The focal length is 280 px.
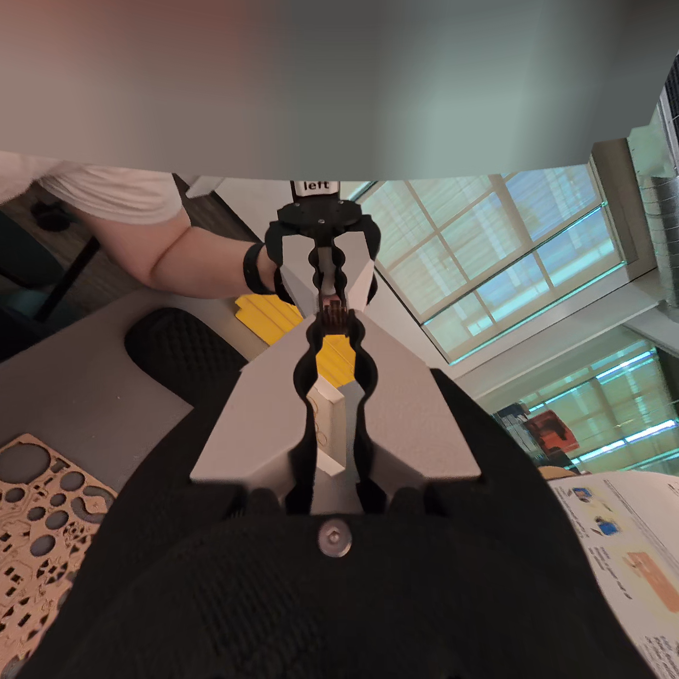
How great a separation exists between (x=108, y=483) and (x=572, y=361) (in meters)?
4.014

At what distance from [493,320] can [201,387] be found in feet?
11.870

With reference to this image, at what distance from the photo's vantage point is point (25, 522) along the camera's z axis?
0.203 m

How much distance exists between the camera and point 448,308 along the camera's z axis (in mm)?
3263

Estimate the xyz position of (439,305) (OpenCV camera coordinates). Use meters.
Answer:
(1.143, -0.390, 3.260)

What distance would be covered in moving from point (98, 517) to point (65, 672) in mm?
279

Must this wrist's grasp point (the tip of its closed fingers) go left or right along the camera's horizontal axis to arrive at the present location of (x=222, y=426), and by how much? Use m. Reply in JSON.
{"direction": "left", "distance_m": 0.029}

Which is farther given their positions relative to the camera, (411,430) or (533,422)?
(533,422)

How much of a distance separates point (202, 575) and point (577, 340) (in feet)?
12.598

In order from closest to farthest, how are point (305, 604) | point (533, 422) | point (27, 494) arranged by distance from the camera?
point (305, 604) < point (27, 494) < point (533, 422)

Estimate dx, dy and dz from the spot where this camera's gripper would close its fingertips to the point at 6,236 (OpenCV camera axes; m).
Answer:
(-0.479, -0.135, 0.258)

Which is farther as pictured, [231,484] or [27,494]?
[27,494]

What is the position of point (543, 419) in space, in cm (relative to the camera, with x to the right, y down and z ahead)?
(254.9, 99.9, 356.8)

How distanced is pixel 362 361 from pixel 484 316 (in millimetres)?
3657

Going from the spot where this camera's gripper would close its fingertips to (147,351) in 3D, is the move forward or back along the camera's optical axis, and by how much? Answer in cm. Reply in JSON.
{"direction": "forward", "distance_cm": 18.8}

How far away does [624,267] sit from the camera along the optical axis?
2.971m

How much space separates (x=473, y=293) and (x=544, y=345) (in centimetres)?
97.0

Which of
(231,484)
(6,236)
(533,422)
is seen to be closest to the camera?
(231,484)

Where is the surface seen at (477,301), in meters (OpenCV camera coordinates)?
(1.578, -0.433, 3.247)

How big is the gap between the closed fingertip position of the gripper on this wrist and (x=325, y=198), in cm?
16.1

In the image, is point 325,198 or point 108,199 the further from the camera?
point 108,199

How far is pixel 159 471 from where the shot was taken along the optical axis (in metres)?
0.065

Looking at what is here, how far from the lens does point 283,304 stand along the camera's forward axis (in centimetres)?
52.7

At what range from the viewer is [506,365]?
10.860ft

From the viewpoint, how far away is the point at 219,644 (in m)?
0.039

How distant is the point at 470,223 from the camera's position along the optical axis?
2840mm

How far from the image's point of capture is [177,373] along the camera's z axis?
35.5 cm
